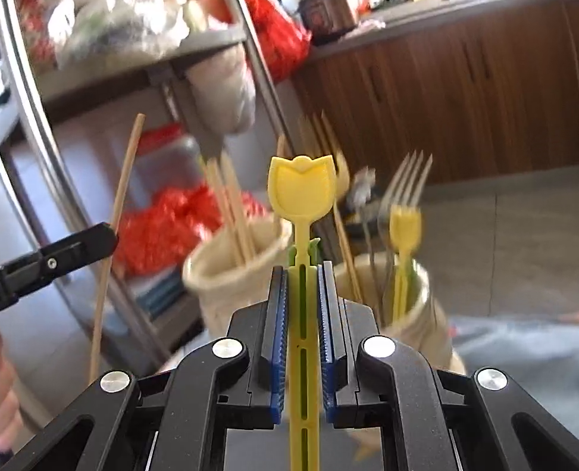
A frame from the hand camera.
- Please tell me the depth of pixel <96, 199> as seen from the camera. (Unit: centimetres) No need to be exact. Answer in JSON.
- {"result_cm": 84}
- What's the camera depth reading for pixel <313, 115>? (Unit: centimetres) No need to be exact. Answer in JSON.
- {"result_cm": 159}
- Which of the two, pixel <294, 61> or pixel <185, 83>, is further from the camera? Answer in JSON.
- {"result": "pixel <294, 61>"}
- Pick the nearer of pixel <503, 161> and pixel <211, 97>. Answer in JSON.
- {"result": "pixel <211, 97>"}
- Let me know the depth of pixel <66, 223>. (Unit: centimetres) No need to be exact. Answer in JSON.
- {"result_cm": 46}
